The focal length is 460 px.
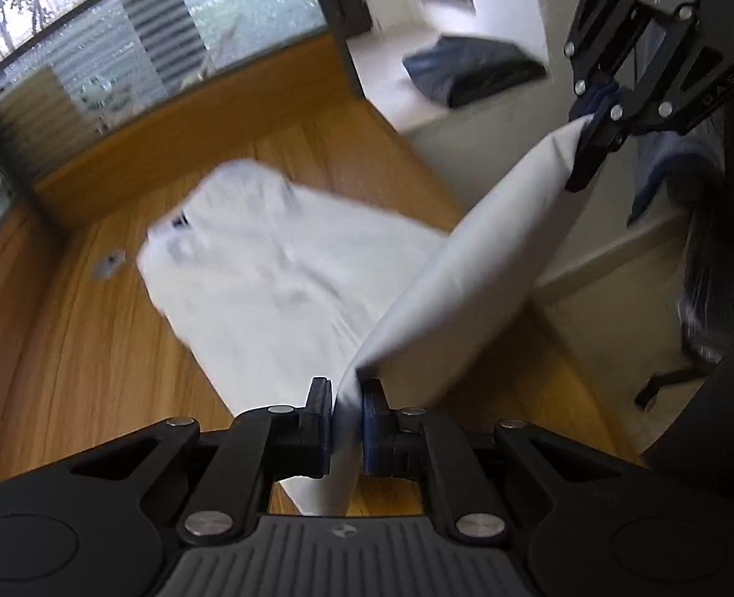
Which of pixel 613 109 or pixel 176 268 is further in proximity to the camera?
pixel 176 268

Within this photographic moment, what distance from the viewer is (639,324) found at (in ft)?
3.73

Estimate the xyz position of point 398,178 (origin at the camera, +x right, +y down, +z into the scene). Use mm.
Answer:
(35, -133, 505)

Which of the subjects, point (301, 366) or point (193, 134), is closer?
point (301, 366)

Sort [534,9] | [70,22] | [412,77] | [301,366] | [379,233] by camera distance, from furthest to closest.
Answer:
[412,77] → [534,9] → [70,22] → [379,233] → [301,366]

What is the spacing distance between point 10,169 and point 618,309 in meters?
1.46

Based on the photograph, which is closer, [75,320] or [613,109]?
[613,109]

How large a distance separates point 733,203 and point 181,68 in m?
0.97

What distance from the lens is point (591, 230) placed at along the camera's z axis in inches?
43.91

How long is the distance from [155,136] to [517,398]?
650 millimetres

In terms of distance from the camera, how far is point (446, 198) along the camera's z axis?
457mm

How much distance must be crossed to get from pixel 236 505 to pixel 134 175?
751 millimetres

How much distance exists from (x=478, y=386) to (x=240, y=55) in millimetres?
603

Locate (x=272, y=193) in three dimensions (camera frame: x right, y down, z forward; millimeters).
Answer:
(-106, -117, 506)

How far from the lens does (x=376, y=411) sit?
0.362 ft

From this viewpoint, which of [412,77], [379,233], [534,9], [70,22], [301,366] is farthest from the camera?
[412,77]

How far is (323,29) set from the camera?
0.62m

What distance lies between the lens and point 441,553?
56mm

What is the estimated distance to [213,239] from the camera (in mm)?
480

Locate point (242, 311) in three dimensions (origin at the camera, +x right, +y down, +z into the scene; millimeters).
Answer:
(-109, 12, 399)

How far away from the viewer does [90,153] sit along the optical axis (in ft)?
2.07

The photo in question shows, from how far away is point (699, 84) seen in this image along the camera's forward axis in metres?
0.12

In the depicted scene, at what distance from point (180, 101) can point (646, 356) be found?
1.22m
